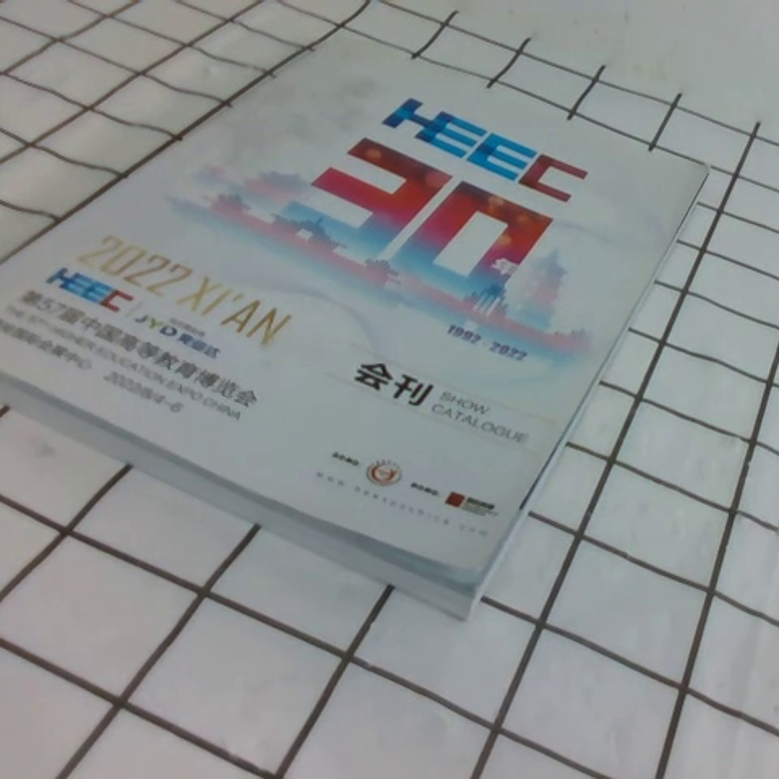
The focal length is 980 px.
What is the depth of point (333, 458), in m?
0.325
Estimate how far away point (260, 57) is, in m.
0.497
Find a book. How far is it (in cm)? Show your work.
Pixel: (346, 292)
Edges: (128, 178), (590, 398)
Apparent size = sqrt((590 - 128)^2 + (398 - 178)^2) = 512 px
Actual size ≈ 20.8 cm
Distance = focal length * actual size / apparent size = 980 * 20.8 / 512 = 39.8 cm
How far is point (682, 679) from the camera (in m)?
0.305
